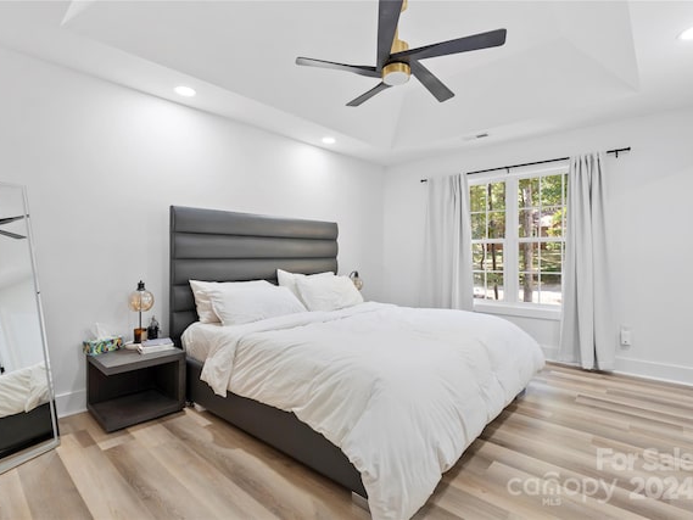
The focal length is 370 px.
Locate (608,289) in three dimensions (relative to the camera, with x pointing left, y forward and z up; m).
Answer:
(-2.58, 3.77, -0.29)

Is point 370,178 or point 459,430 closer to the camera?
point 459,430

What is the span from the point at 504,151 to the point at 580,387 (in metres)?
2.66

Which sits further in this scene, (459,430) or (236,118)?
(236,118)

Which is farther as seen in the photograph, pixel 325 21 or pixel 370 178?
pixel 370 178

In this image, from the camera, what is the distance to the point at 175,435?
235 centimetres

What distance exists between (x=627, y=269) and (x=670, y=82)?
167 cm

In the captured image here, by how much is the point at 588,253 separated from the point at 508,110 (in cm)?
165

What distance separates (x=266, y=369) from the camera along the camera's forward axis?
2.17 metres

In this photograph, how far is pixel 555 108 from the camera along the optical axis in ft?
11.5

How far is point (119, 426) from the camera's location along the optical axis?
2364 mm

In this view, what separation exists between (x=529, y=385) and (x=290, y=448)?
91.9 inches

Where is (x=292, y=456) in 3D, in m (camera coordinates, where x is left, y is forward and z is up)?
(0.30, 2.04, -1.08)

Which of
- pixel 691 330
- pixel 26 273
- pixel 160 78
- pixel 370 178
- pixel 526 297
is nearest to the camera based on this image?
pixel 26 273

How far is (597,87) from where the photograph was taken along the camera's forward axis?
10.7 feet

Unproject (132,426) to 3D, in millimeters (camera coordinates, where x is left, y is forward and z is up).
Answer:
(1438, 2432, -1117)

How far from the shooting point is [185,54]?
8.61ft

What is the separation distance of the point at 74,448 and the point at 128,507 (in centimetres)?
78

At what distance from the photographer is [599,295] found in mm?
3756

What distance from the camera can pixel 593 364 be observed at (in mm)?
3804

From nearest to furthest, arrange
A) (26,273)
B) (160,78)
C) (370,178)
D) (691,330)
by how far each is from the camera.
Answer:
1. (26,273)
2. (160,78)
3. (691,330)
4. (370,178)

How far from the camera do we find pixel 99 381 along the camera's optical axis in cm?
269

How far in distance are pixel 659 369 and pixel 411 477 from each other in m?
3.38
